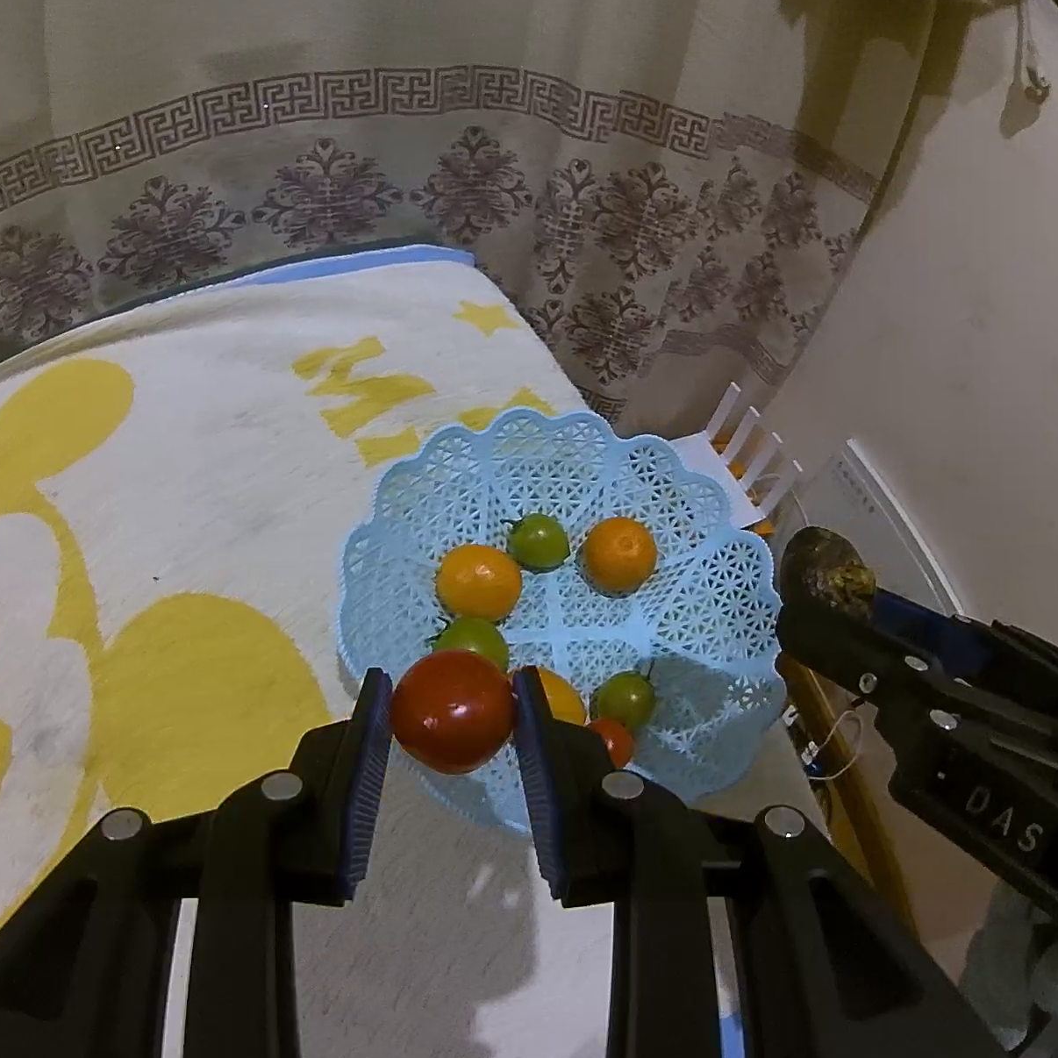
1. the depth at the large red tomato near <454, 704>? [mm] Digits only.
110
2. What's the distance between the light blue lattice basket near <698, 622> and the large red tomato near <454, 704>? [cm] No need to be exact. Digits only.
20
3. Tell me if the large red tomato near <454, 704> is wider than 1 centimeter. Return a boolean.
True
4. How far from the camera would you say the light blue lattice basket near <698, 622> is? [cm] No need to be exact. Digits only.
26
